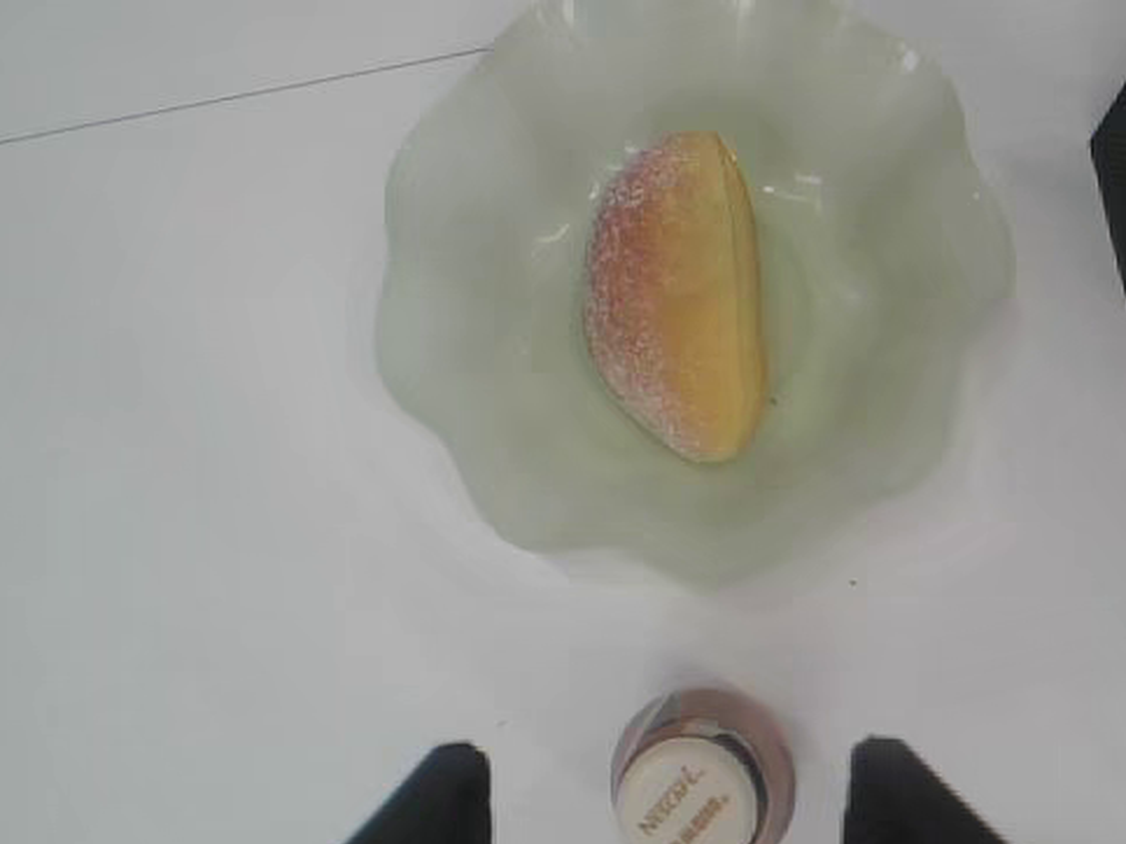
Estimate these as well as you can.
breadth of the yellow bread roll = 6.0 centimetres
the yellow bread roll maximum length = 10.9 centimetres
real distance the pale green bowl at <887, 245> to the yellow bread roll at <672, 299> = 9.4 centimetres
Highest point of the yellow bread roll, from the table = 6.7 centimetres
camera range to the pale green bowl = 42.5 centimetres
